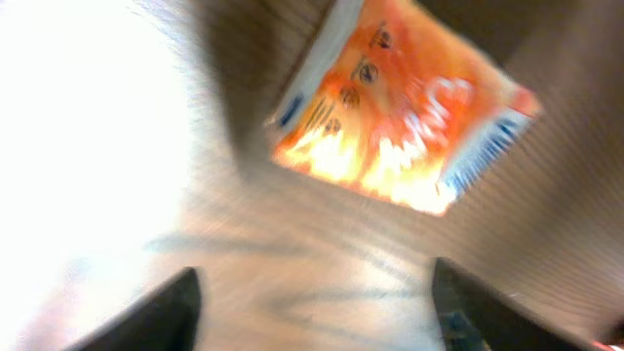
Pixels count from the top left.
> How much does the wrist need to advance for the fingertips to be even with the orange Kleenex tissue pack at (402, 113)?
0.4 in.
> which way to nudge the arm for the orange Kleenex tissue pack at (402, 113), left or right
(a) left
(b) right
b
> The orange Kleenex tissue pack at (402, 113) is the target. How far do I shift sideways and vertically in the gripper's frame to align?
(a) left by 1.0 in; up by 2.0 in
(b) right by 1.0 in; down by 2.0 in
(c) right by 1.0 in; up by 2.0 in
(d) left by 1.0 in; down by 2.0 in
c
